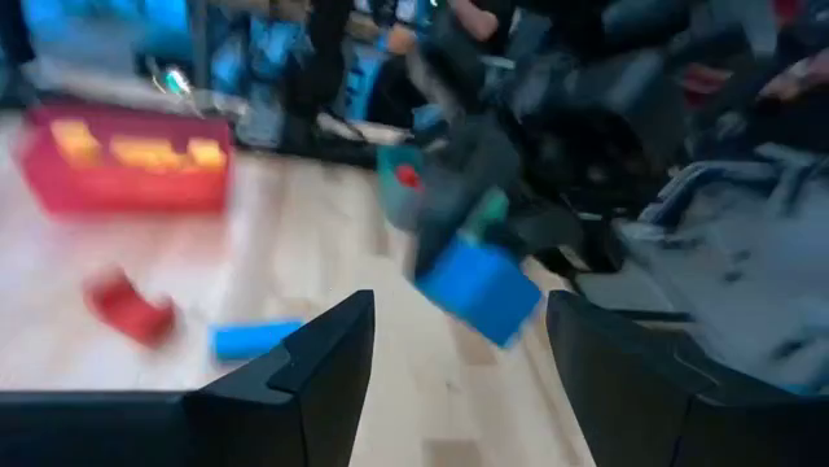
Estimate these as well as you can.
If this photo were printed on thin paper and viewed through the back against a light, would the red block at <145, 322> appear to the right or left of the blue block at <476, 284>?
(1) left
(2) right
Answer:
2
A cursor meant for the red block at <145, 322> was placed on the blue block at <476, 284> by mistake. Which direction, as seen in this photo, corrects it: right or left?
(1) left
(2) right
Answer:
1
